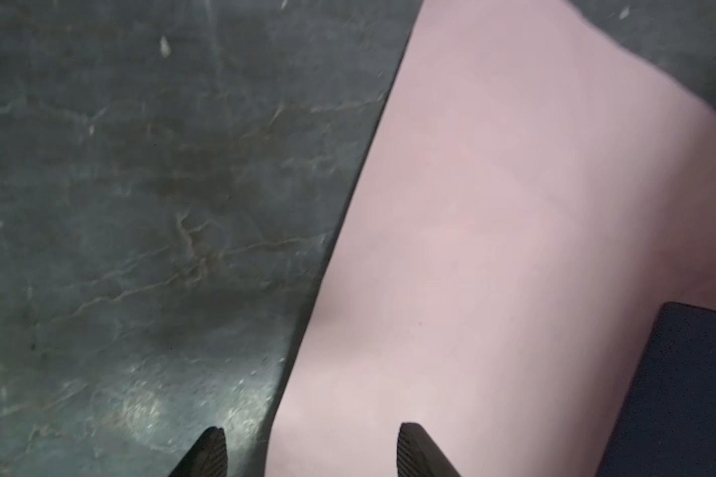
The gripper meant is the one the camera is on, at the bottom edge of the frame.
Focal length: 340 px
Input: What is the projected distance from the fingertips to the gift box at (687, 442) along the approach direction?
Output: approximately 35 millimetres
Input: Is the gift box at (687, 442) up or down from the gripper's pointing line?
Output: down
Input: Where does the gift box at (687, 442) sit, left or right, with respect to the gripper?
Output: right
